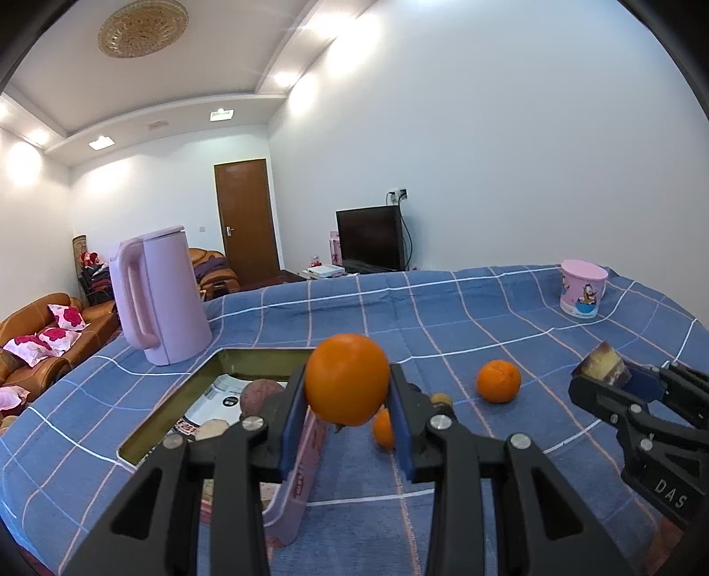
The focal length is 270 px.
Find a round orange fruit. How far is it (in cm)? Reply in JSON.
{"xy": [348, 368], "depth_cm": 9.9}
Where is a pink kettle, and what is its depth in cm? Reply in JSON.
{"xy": [163, 318], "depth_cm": 35.5}
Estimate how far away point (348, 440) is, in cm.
21.6
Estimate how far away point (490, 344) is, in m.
0.332
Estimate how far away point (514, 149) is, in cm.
94.0
